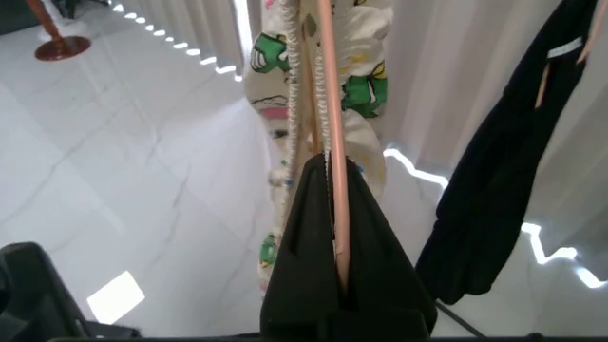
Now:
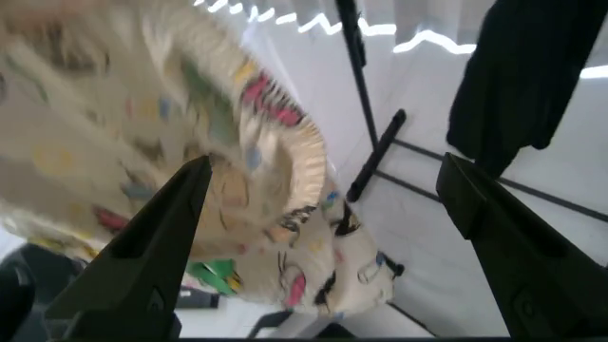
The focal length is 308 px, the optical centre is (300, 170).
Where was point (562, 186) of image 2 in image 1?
[475, 315]
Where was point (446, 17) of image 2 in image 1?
[410, 146]
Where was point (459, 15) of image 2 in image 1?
[420, 149]
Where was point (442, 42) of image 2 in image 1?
[403, 164]
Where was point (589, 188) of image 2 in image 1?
[494, 322]
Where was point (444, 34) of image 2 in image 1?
[406, 158]
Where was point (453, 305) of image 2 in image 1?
out of view
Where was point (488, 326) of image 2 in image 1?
out of view
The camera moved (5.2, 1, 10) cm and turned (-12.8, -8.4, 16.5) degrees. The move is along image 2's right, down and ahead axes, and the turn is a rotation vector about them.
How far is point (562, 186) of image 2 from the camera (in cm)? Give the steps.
In image 1: (475, 315)
Lens distortion: too large to triangulate
Estimated depth ≈ 90.7 cm
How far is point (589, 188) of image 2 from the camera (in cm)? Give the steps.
In image 1: (494, 322)
Lens distortion: too large to triangulate
Estimated depth ≈ 88.1 cm
